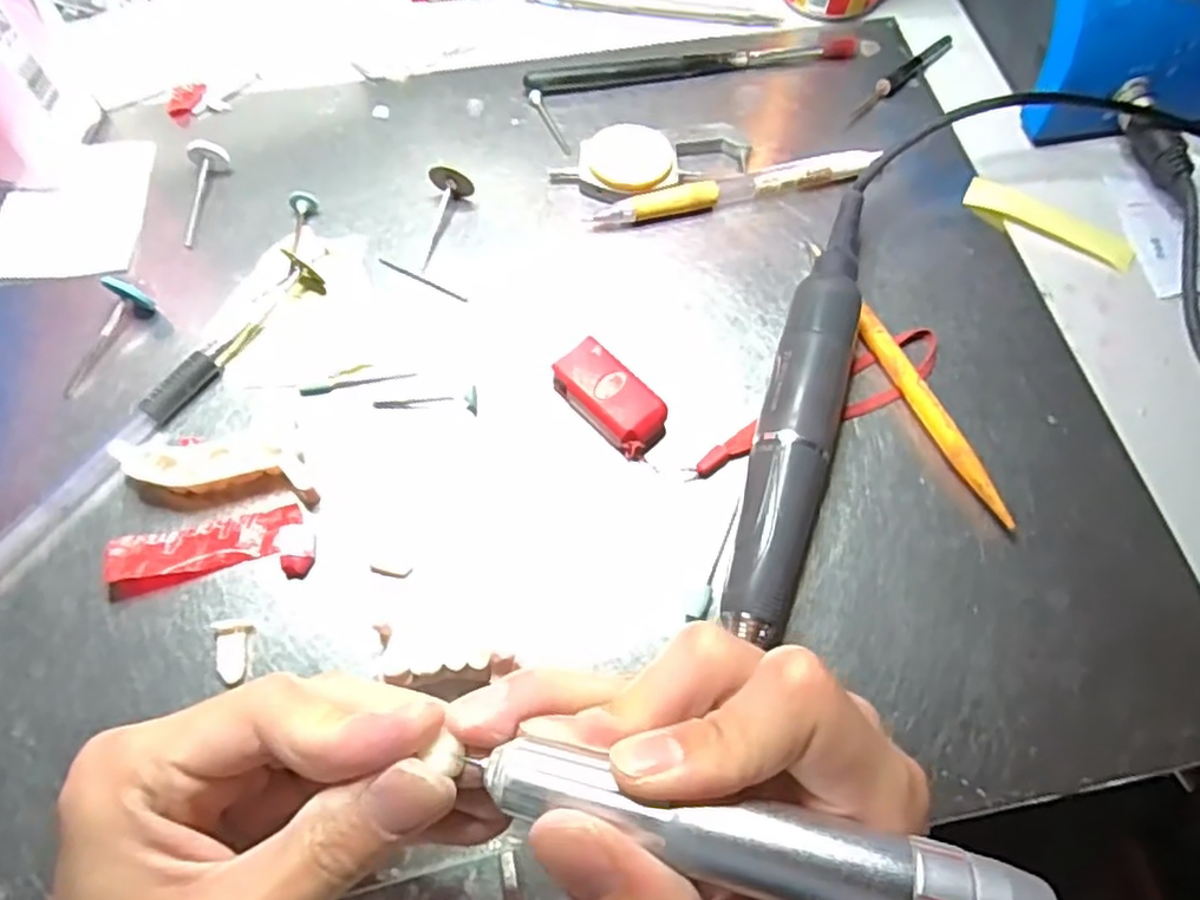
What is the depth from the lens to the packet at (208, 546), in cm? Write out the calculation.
Edge pixels: (103, 578), (316, 537)
Real size across the view ≈ 7.4 cm
Apparent size = √((316 − 103)² + (578 − 537)²) = 217 px
Focal length ≈ 740 px
Depth = focal length × real size / apparent size = 740 × 7.4 / 217 = 25.2 cm
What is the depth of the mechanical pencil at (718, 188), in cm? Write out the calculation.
Edge pixels: (590, 219), (875, 159)
Real size across the view ≈ 13.0 cm
Apparent size = √((875 − 590)² + (219 − 159)²) = 291 px
Depth = focal length × real size / apparent size = 740 × 13.0 / 291 = 33.1 cm
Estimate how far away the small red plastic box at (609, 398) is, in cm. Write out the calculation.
Edge pixels: (567, 353), (657, 442)
Real size across the view ≈ 4.8 cm
Apparent size = √((657 − 567)² + (442 − 353)²) = 127 px
Depth = focal length × real size / apparent size = 740 × 4.8 / 127 = 28.0 cm
